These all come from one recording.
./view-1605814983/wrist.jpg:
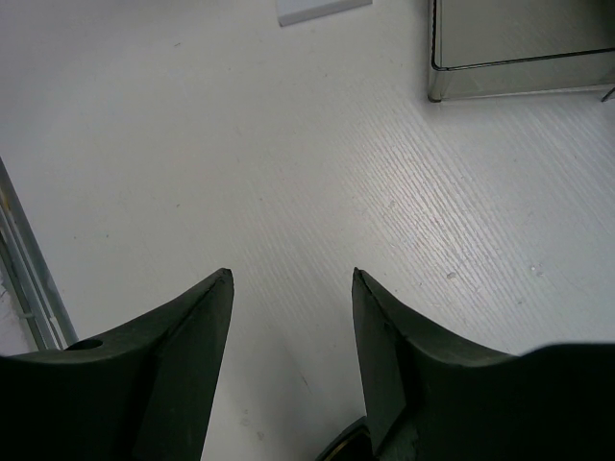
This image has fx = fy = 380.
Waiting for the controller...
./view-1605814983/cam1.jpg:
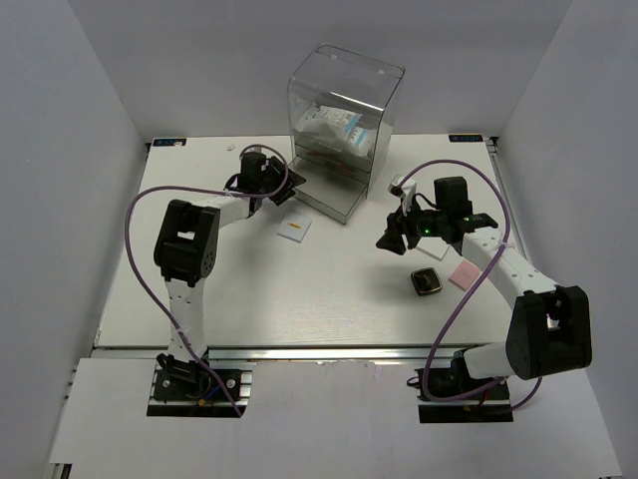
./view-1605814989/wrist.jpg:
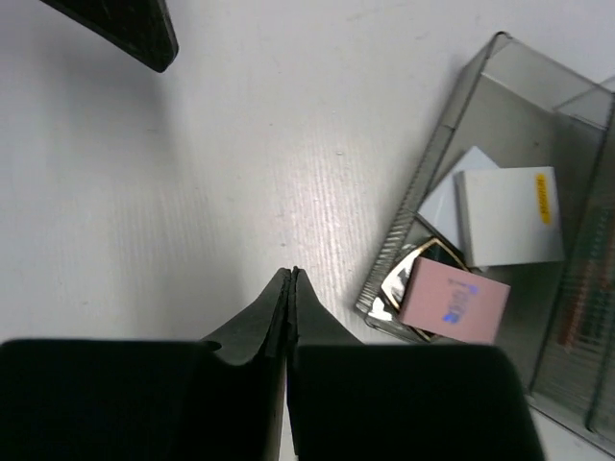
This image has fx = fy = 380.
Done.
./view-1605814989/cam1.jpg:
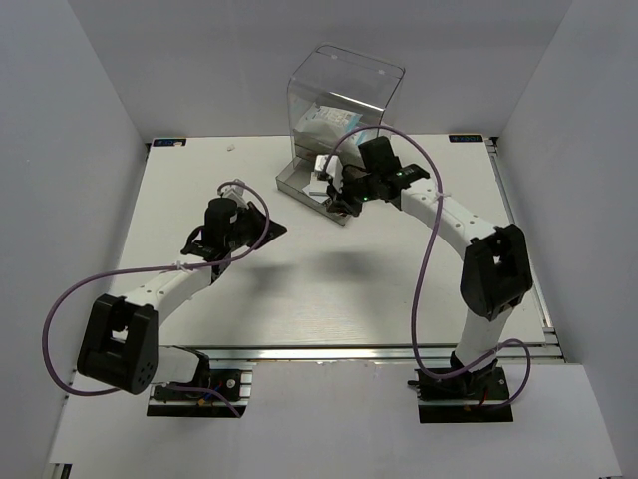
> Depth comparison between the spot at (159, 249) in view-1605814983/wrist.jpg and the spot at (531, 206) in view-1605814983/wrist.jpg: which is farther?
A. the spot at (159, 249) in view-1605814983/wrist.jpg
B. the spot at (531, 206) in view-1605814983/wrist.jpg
A.
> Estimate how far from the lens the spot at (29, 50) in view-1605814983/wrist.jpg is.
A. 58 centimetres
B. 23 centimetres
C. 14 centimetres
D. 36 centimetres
D.
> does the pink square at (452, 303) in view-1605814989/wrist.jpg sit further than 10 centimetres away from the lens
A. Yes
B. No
A.
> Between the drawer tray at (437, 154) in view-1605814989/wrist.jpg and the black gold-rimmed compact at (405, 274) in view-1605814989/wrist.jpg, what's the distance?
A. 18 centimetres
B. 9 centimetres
B.
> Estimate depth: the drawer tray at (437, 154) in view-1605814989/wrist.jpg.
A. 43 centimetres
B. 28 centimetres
B.
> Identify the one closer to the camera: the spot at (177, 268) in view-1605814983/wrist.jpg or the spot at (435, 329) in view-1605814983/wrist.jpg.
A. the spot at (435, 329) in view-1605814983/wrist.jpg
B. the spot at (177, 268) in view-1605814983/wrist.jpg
A.
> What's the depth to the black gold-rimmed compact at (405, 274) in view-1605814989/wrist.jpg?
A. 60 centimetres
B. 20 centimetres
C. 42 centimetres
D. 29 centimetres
D.
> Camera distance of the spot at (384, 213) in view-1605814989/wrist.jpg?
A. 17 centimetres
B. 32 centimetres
B.
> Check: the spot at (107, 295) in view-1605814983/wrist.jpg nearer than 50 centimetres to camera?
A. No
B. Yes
B.
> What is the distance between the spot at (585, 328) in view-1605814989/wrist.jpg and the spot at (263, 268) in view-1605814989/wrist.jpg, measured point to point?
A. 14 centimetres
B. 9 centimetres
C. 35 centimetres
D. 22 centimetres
D.
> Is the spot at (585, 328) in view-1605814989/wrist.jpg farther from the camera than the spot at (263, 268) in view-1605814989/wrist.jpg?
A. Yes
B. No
B.
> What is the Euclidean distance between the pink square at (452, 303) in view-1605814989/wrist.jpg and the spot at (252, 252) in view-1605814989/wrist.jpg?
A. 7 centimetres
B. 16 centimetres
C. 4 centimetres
B.
